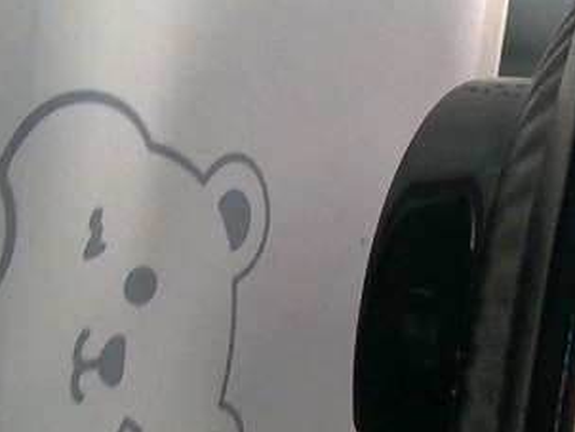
**How much distance separates the camera from pixel x=18, y=25?**
It's about 0.142 m away.

**I need to know which is nearer the camera, pixel x=193, y=14 or pixel x=290, y=77.**
Pixel x=193, y=14 is nearer.

**Distance between pixel x=128, y=147 and pixel x=193, y=14 please**
About 0.037 m.

**Could you estimate how far pixel x=299, y=225 is from the camera?**
Pixel x=299, y=225 sits about 0.241 m away.

**camera to pixel x=179, y=276 distance pls**
It's about 0.188 m away.

**For this image, determine the depth of pixel x=94, y=115.**
Somewhere near 0.160 m.

**From the camera, how far is pixel x=128, y=147?**
I'd estimate 0.169 m.

